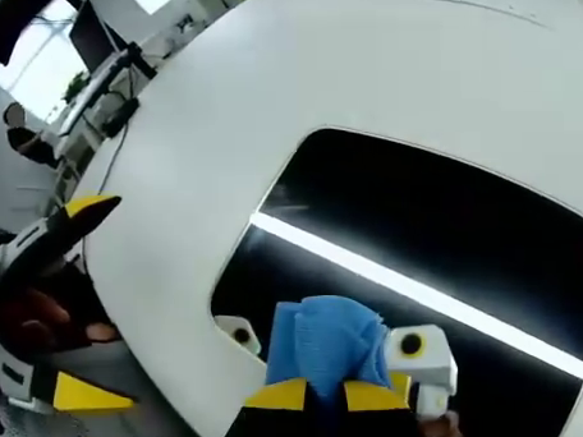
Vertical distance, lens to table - 14.3 cm
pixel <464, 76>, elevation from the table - 0.0 cm
